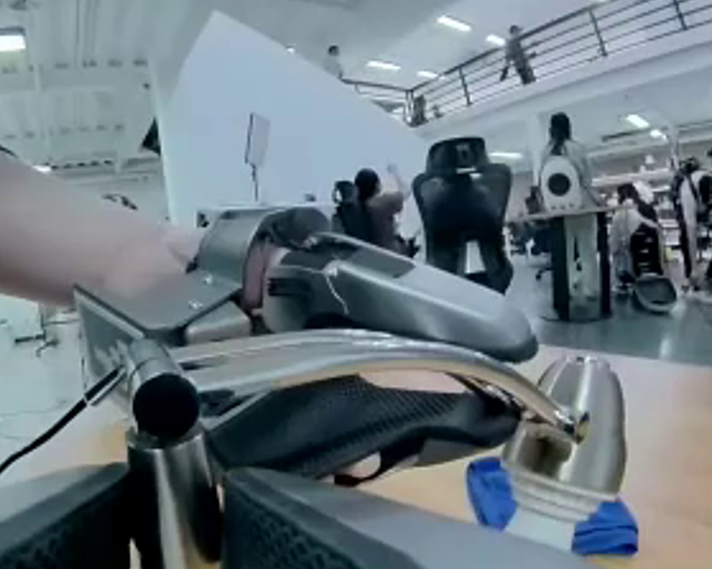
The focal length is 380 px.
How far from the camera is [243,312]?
0.167 metres

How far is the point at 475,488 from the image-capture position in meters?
0.394

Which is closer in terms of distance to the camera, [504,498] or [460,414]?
[460,414]

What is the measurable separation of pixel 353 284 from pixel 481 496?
0.331m

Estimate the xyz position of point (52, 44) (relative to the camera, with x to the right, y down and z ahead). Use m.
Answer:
(-2.169, -1.996, 2.099)

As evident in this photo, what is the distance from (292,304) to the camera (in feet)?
0.567

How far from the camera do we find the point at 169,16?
2.269 meters

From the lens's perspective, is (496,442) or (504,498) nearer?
(496,442)

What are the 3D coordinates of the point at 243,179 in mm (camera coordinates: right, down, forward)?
(-907, -905, 3162)

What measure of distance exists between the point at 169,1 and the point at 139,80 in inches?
40.78

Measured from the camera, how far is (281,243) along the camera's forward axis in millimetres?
189

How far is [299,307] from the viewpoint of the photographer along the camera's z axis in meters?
0.172

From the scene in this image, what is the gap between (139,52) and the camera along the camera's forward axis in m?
2.698

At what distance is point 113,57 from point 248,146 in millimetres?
1489

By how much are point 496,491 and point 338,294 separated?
1.099ft

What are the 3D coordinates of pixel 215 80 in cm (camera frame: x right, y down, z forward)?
(-106.5, -176.7, 293.8)

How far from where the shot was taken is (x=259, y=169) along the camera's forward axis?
10.620 feet

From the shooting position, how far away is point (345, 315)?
6.42 inches

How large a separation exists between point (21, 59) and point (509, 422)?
12.570 feet

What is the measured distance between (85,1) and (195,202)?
5.865 feet
